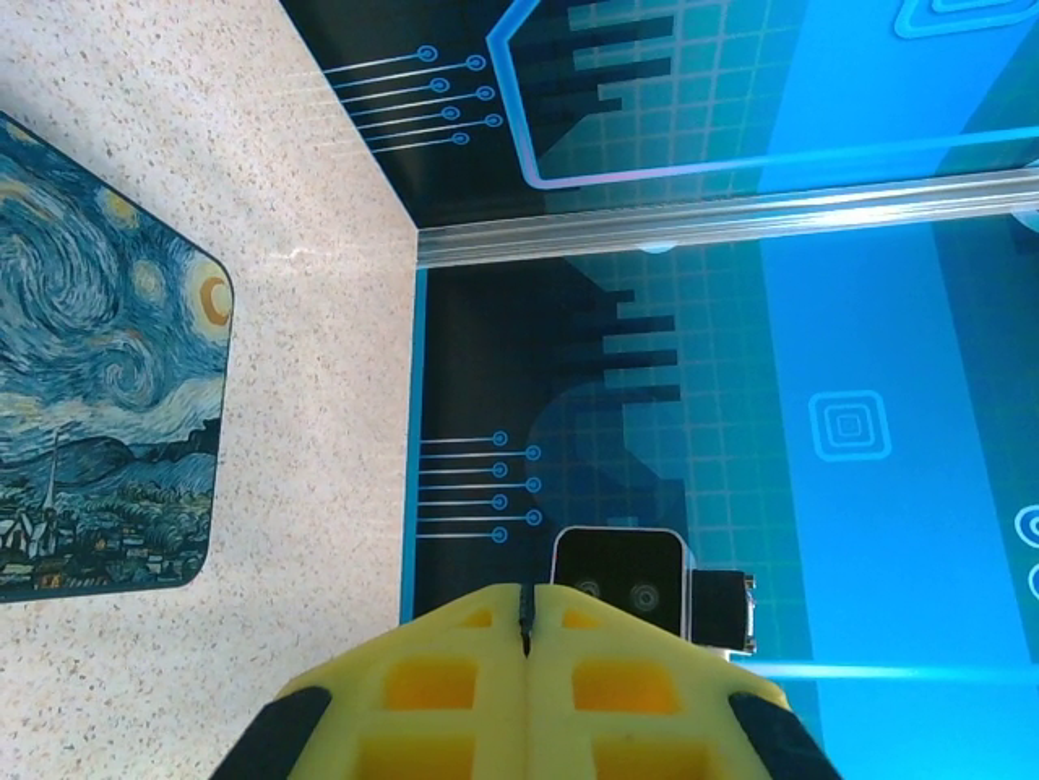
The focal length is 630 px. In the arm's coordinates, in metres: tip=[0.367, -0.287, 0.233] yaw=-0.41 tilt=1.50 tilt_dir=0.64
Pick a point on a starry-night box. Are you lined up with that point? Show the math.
Starry-night box: at (96, 372)
Where the gripper would land if it went straight down: left of the image
Offset right in the image ≈ 0.043 m
Offset up in the image ≈ 0.087 m
Image right, in the arm's axes = (cos(yaw), sin(yaw)) = (cos(-0.41), sin(-0.41)) = (0.917, -0.399)
Image up, in the arm's axes = (-sin(yaw), cos(yaw)) = (0.399, 0.917)
Move = offset right × image right + offset up × image up = 0.043 × (0.917, -0.399) + 0.087 × (0.399, 0.917) = (0.074, 0.063) m
Goal = tip + move = (0.367, -0.287) + (0.074, 0.063) = (0.441, -0.224) m
Distance to move = √(0.074² + 0.063²) = 0.097 m
Lined up (within 0.02 m)? 0.097 ≥ 0.02, so no
